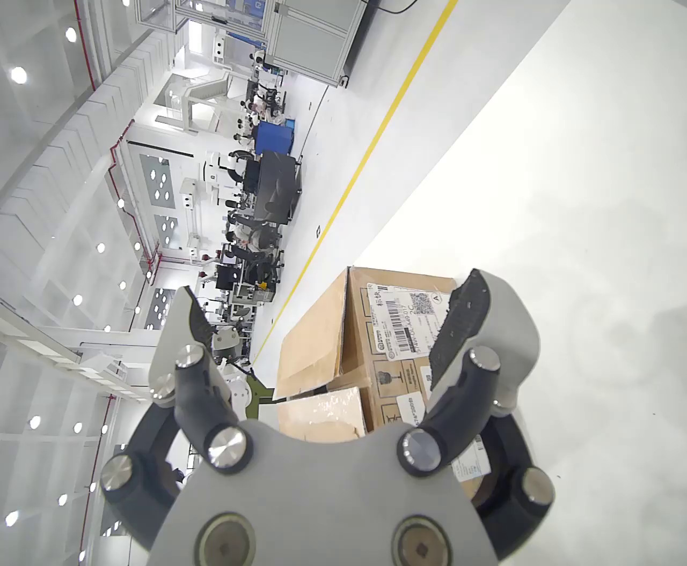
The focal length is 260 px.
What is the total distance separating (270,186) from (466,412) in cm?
375.6

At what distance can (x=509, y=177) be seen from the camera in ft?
0.920

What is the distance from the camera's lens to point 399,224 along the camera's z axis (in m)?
0.477

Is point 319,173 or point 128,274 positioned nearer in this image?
point 319,173

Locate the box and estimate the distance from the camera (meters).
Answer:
[375, 343], 0.253 meters

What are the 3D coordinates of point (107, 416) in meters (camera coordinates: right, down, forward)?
(-5.274, 3.351, 5.440)

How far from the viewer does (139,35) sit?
435.9cm

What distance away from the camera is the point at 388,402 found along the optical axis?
22.3cm

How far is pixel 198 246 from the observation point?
6.318m

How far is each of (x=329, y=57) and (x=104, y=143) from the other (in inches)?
170.35

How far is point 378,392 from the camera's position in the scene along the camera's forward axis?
22.1 cm

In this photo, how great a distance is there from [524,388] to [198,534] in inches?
12.01

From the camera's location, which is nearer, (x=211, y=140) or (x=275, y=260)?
(x=275, y=260)

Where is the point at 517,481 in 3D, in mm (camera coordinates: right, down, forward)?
(47, 55, 60)

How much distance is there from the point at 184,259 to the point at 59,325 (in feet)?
9.248

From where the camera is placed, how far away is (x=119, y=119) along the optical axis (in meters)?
4.314

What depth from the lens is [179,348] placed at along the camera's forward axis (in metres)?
0.087

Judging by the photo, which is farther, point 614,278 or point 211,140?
point 211,140
